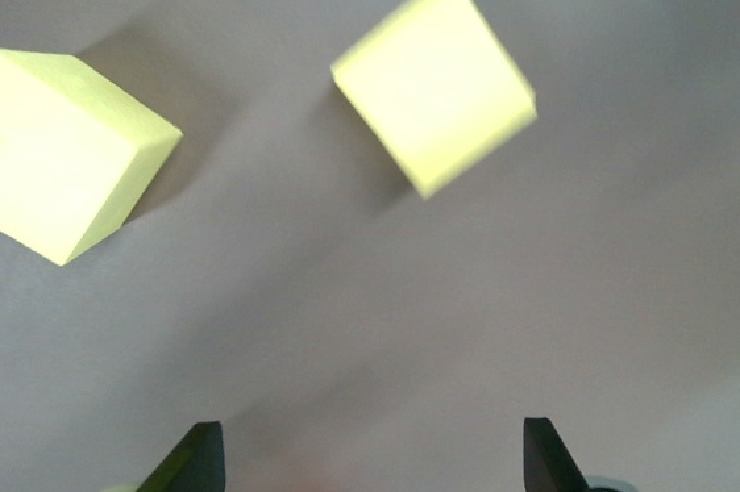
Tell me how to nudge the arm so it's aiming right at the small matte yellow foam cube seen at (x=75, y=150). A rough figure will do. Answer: left by 12 centimetres / up by 9 centimetres
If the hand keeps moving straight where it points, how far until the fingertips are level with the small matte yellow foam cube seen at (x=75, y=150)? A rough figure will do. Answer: about 4 centimetres
